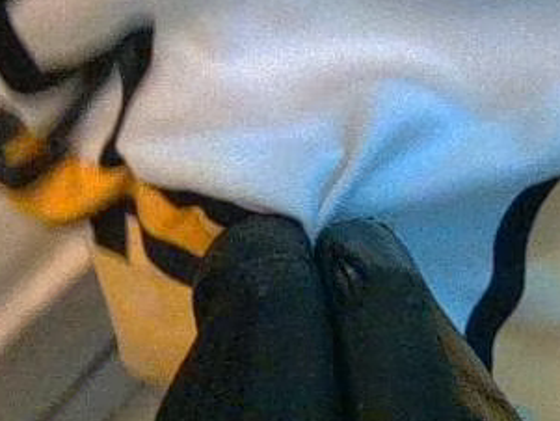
Q1. depth of pixel x=209, y=403
Report lengths in cm. Digits only.
A1. 6.5

Q2. How far is pixel x=281, y=399 from where the picture was taken (cm)? Digits only.
A2. 6.3

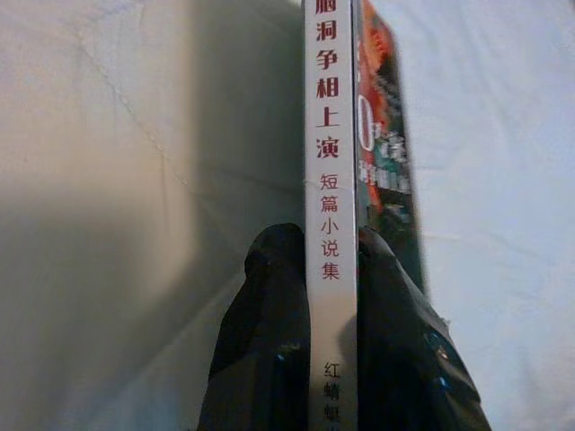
Q3. depth of pixel x=216, y=43
Report lengths in cm. Digits only.
A3. 13.3

Q4. How far is pixel x=228, y=218 from where the picture was taken (cm)? Digits only.
A4. 12.3

